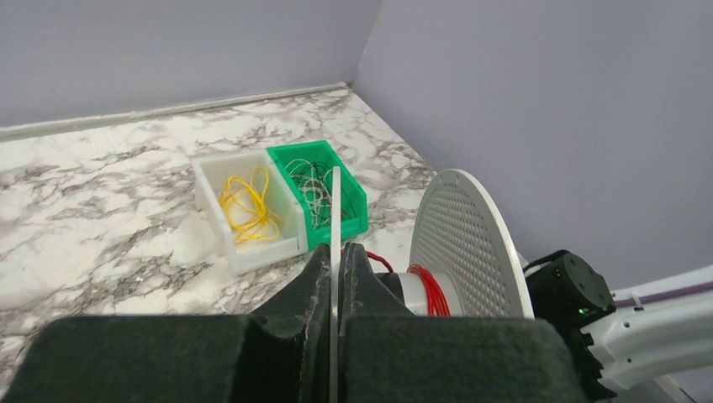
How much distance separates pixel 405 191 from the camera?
0.787 metres

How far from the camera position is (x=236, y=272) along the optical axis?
0.498m

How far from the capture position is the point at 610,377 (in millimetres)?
396

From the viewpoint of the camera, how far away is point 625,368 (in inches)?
15.25

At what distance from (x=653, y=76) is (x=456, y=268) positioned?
2.031 ft

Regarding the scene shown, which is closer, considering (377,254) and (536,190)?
(377,254)

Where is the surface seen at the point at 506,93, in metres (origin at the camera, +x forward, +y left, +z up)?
(0.742, -0.300, 0.230)

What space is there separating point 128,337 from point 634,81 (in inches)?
29.97

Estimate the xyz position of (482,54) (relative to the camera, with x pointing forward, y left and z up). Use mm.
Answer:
(752, -254, 315)

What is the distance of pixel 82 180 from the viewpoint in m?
0.538

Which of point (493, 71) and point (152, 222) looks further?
point (493, 71)

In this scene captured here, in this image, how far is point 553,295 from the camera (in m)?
0.336

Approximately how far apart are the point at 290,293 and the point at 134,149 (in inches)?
25.23

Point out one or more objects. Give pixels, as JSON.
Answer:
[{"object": "thin red wire", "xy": [432, 290]}]

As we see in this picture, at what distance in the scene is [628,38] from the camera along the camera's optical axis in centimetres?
57.9

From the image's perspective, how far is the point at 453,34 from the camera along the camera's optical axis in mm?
782

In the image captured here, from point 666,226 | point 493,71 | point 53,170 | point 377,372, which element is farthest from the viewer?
point 493,71

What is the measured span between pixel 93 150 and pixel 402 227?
54.2 cm
